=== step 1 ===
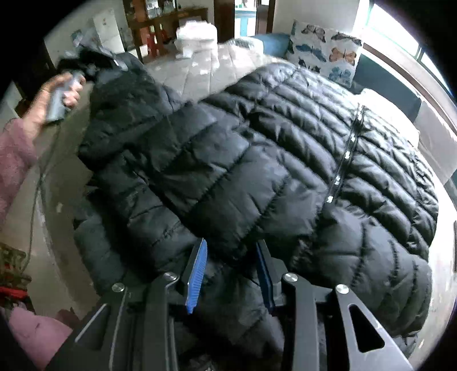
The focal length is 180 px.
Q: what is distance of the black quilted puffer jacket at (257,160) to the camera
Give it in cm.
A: 14.5
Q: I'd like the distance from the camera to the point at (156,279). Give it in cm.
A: 7.2
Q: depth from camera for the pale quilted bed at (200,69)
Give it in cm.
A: 33.8
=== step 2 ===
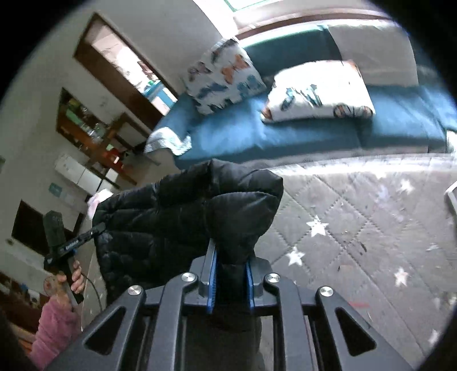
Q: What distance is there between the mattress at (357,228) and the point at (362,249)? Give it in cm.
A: 2.9
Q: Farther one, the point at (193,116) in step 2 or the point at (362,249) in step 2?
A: point at (193,116) in step 2
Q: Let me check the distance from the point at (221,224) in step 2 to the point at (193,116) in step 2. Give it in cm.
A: 124.2
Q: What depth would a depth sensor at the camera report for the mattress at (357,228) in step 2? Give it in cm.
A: 17.4
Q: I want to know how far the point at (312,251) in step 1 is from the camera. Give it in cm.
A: 10.7
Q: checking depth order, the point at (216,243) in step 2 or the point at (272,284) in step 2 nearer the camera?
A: point at (272,284) in step 2
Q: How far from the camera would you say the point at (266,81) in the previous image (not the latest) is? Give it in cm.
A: 20.7
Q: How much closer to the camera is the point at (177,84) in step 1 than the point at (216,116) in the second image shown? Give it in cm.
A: 78.6
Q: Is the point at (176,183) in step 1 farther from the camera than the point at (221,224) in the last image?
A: Yes
